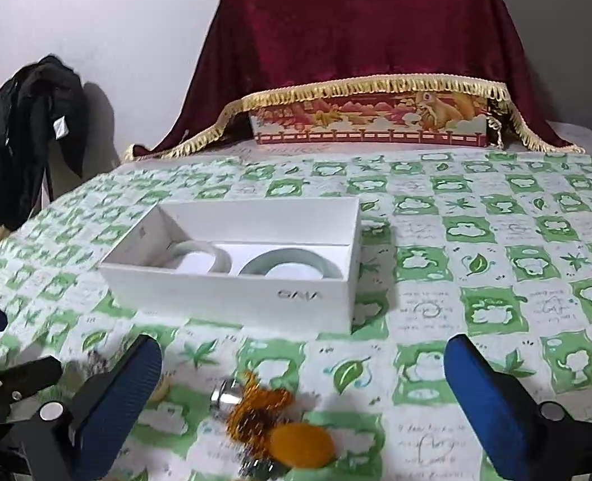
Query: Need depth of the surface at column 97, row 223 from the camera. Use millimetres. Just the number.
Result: 400
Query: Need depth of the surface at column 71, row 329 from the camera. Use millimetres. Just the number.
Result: 233
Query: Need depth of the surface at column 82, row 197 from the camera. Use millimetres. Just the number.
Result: 497
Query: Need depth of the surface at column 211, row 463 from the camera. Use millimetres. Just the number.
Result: 142
